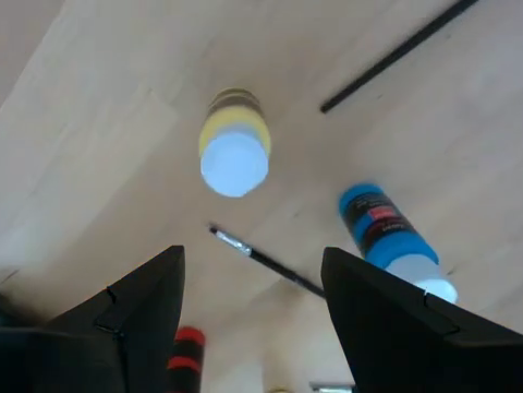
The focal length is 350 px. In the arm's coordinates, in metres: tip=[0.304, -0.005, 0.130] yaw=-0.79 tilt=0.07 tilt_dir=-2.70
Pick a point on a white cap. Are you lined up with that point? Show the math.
White cap: pixel (233, 146)
Spot straight below the gripper: (240, 145)
Error right in the image: about -0.006 m
Error up in the image: about 0.025 m
Image right, in the arm's axes = (cos(yaw), sin(yaw)) = (cos(-0.79), sin(-0.79)) = (0.704, -0.710)
Image up, in the arm's axes = (-sin(yaw), cos(yaw)) = (0.710, 0.704)
Move = error right * image right + error up * image up = -0.006 * (0.704, -0.710) + 0.025 * (0.710, 0.704) = (0.014, 0.022) m
Goal = tip + move = (0.304, -0.005) + (0.014, 0.022) = (0.318, 0.017) m
Length of the move = sqrt(0.014^2 + 0.022^2) = 0.026 m
Lined up (within 0.02 m)? 0.026 >= 0.02, so no
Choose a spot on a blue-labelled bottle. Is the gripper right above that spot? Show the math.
Blue-labelled bottle: pixel (389, 236)
Spot straight below the gripper: (240, 145)
Error right in the image: about 0.079 m
Error up in the image: about -0.034 m
Image right, in the arm's axes = (cos(yaw), sin(yaw)) = (cos(-0.79), sin(-0.79)) = (0.704, -0.710)
Image up, in the arm's axes = (-sin(yaw), cos(yaw)) = (0.710, 0.704)
Move = error right * image right + error up * image up = 0.079 * (0.704, -0.710) + (-0.034) * (0.710, 0.704) = (0.031, -0.080) m
Goal = tip + move = (0.304, -0.005) + (0.031, -0.080) = (0.335, -0.085) m
Length of the move = sqrt(0.031^2 + (-0.080)^2) = 0.086 m
Lined up (within 0.02 m)? 0.086 >= 0.02, so no
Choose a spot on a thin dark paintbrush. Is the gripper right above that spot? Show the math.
Thin dark paintbrush: pixel (266, 259)
Spot straight below the gripper: (240, 145)
Error right in the image: about 0.022 m
Error up in the image: about -0.092 m
Image right, in the arm's axes = (cos(yaw), sin(yaw)) = (cos(-0.79), sin(-0.79)) = (0.704, -0.710)
Image up, in the arm's axes = (-sin(yaw), cos(yaw)) = (0.710, 0.704)
Move = error right * image right + error up * image up = 0.022 * (0.704, -0.710) + (-0.092) * (0.710, 0.704) = (-0.050, -0.080) m
Goal = tip + move = (0.304, -0.005) + (-0.050, -0.080) = (0.254, -0.085) m
Length of the move = sqrt((-0.050)^2 + (-0.080)^2) = 0.094 m
Lined up (within 0.02 m)? 0.094 >= 0.02, so no
